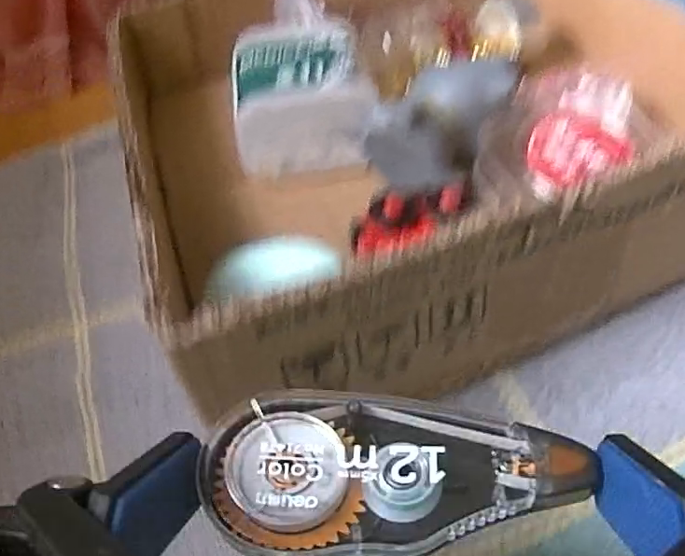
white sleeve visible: N
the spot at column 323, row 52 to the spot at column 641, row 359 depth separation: 0.059 m
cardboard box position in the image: column 503, row 306
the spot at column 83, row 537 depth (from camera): 0.083 m
